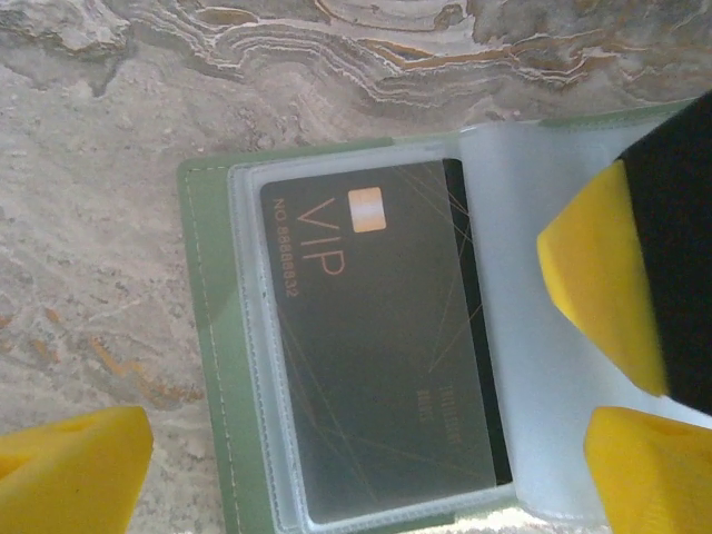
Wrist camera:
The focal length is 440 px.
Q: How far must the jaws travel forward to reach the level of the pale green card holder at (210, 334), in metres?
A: 0.029 m
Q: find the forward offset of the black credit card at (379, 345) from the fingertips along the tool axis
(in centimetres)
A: 2.3 cm
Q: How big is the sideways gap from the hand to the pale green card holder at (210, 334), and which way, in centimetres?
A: left 4.2 cm
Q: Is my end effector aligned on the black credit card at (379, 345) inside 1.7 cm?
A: yes
